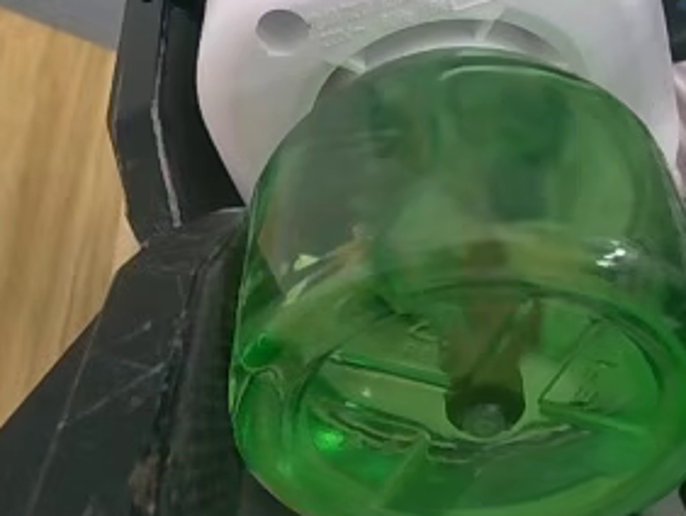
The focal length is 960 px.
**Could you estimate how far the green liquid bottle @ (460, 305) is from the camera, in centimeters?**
Around 7.8 centimeters.

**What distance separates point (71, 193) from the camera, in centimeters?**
46.4 centimeters from the camera.

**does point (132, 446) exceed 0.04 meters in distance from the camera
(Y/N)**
Y.

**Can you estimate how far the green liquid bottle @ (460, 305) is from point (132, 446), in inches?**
Estimated: 1.1 inches.

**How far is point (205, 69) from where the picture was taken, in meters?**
I'd estimate 0.106 meters.

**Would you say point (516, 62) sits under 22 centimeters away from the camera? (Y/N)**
Y.

